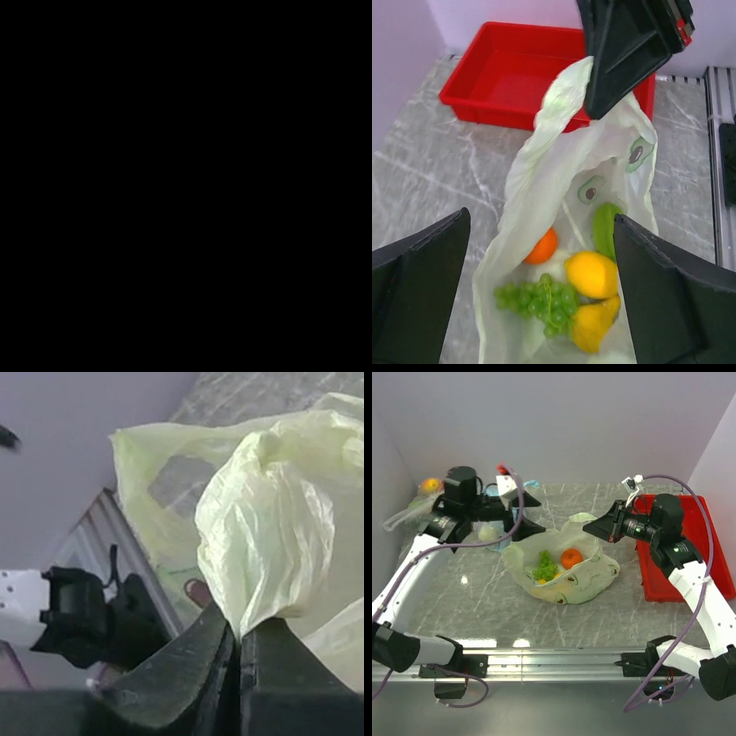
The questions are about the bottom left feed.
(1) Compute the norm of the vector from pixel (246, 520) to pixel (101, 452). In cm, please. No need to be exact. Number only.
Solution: 76
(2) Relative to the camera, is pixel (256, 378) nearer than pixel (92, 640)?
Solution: Nope
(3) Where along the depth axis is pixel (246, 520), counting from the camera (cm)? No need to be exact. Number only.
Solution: 13
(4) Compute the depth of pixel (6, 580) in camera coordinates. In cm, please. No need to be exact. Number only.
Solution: 58
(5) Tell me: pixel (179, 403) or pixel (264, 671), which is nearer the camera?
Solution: pixel (264, 671)
